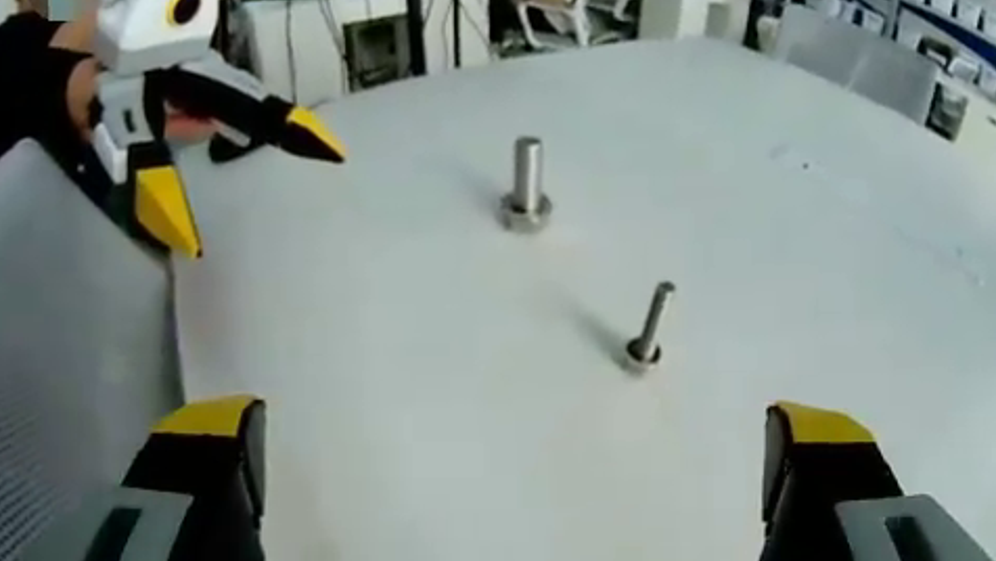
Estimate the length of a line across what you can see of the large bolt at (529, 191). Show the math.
True size ≈ 6.3 cm
Endpoints: (520, 230), (541, 144)
Size in pixels = √((541 − 520)² + (230 − 144)²) = 89 px
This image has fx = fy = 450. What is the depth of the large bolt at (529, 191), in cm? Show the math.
Distance = focal length × true size ÷ size in pixels = 450 × 6.3 ÷ 89 = 31.9 cm
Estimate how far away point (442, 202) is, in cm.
35.6
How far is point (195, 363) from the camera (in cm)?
21.6
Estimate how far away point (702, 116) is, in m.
0.527
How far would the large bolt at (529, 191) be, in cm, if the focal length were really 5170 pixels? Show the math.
Distance = focal length × true size ÷ size in pixels = 5170 × 6.3 ÷ 89 = 366.0 cm
